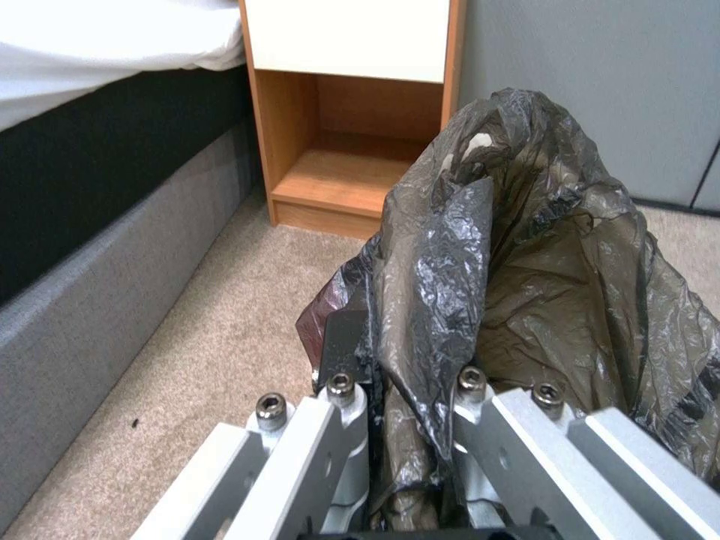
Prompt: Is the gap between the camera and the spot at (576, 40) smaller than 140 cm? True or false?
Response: True

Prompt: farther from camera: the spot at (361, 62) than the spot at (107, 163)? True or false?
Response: True

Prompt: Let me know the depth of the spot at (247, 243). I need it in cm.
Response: 82.9 cm

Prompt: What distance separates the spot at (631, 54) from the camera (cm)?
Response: 74.0 cm

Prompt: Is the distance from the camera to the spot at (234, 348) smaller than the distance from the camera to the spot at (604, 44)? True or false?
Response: True

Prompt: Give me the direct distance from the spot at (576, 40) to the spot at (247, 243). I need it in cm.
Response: 77.3 cm

